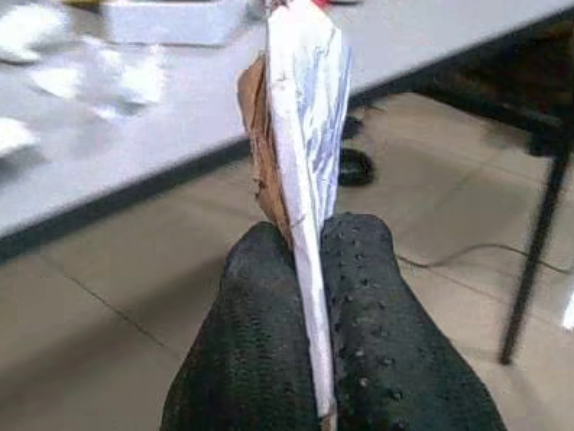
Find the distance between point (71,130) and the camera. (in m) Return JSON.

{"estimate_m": 0.363}

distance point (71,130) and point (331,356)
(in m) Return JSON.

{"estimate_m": 0.336}

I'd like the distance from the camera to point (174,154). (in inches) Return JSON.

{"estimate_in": 13.2}

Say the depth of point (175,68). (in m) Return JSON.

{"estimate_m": 0.442}

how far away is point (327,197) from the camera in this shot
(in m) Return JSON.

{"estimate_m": 0.089}

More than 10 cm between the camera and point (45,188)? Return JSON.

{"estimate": true}

